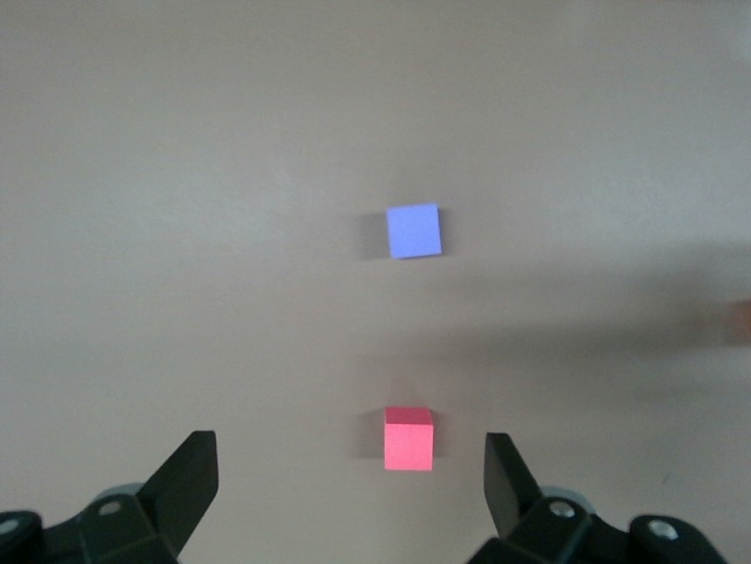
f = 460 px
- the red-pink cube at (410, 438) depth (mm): 583
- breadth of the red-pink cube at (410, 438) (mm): 65
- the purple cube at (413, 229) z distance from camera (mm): 552
